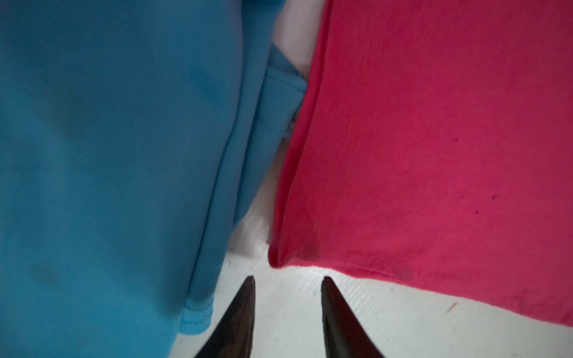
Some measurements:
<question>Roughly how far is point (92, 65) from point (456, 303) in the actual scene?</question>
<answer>Best guess: 8.8in.</answer>
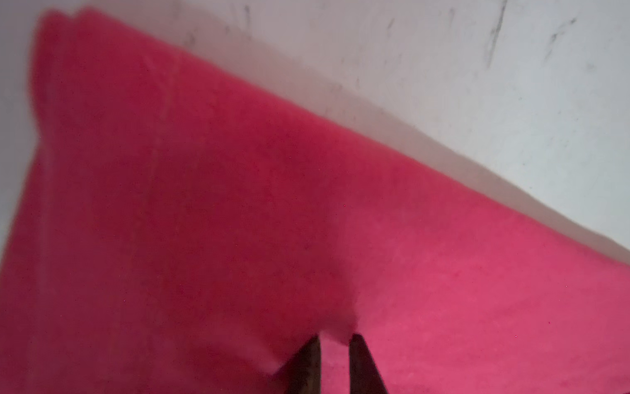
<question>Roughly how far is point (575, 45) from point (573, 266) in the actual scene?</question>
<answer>Best guess: 3.8in.</answer>
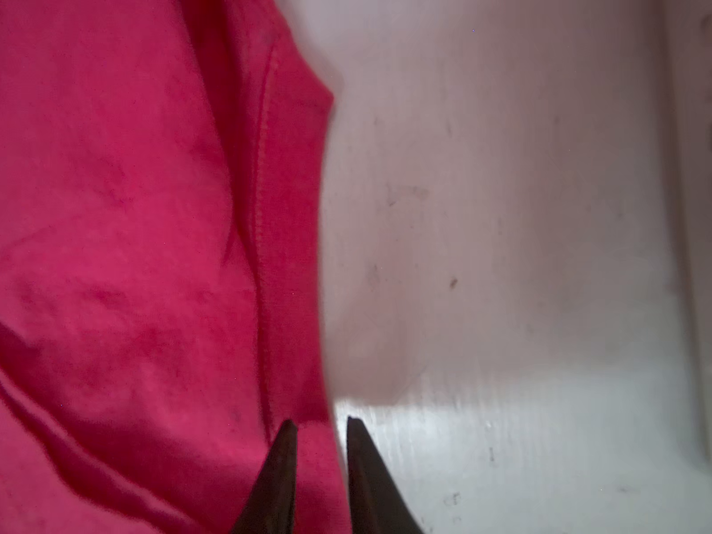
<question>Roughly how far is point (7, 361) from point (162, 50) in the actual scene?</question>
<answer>Best guess: 4.5in.</answer>
